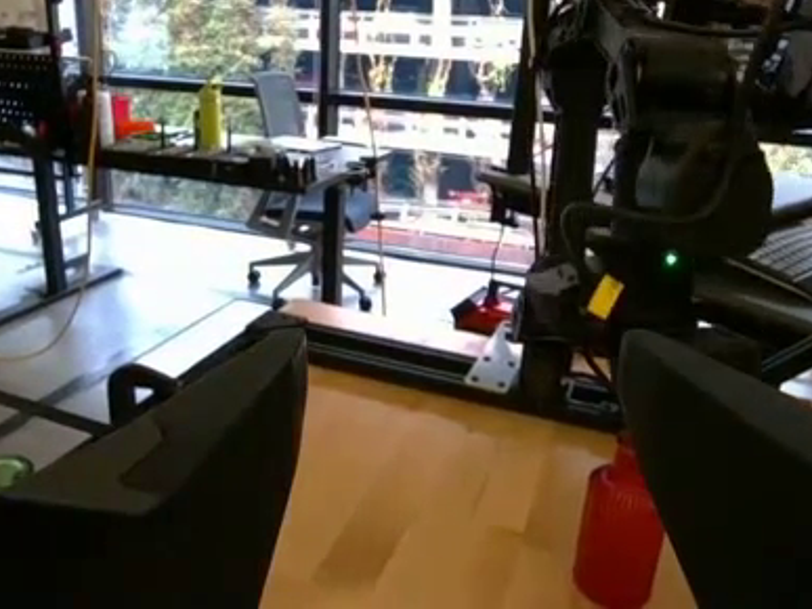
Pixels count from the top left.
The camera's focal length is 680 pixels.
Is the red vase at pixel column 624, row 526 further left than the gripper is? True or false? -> false
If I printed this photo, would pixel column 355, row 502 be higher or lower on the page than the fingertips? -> lower
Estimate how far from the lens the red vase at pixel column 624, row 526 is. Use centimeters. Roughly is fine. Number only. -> 48
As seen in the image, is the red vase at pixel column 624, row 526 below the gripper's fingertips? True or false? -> true
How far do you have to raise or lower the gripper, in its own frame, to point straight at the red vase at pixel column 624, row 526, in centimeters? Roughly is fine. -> down: 30
